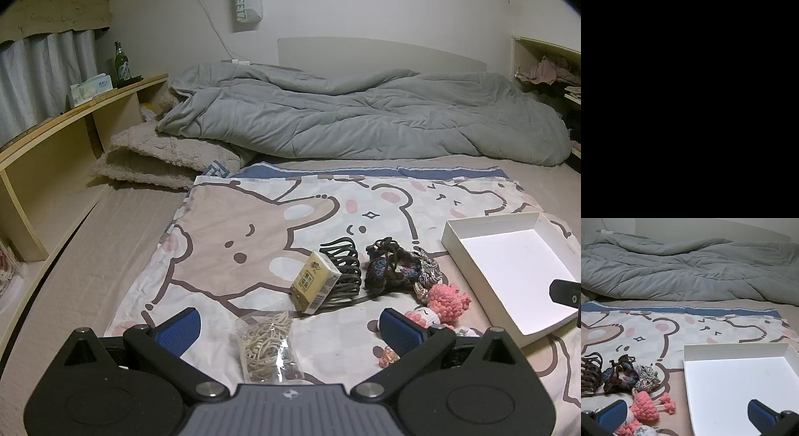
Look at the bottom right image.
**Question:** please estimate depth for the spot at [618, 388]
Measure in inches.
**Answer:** Approximately 14.9 in.

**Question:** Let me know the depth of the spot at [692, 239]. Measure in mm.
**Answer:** 1238 mm or so.

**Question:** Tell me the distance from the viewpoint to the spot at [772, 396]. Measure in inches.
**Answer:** 15.3 in or so.

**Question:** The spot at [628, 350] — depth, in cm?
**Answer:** About 50.4 cm.

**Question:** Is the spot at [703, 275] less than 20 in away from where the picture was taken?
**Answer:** no

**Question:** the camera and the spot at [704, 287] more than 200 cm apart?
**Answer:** no

